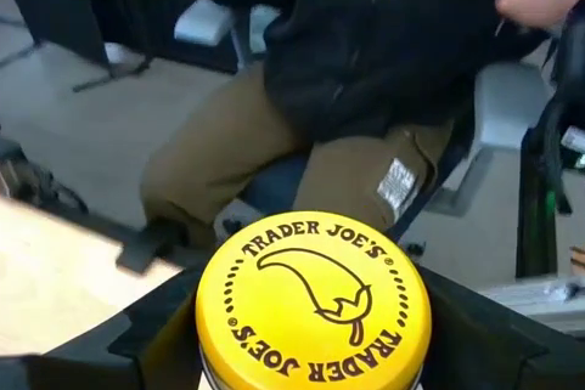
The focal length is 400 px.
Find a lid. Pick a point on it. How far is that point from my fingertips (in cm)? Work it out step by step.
Where the fingertips would meet: pixel (303, 285), depth ≈ 11.0 cm
Lid: pixel (314, 316), depth ≈ 7.5 cm
Forward = object depth - fingertip depth = 7.5 - 11.0 = -3.5 cm
Right of the fingertips ≈ -0.1 cm
Down from the fingertips ≈ 0.0 cm
Distance = √(forward² + right² + down²) = √((-3.5)² + (-0.1)² + 0.0²) = 3.5 cm
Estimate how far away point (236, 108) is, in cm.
82.7
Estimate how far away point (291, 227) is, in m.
0.09
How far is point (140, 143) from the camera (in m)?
1.79
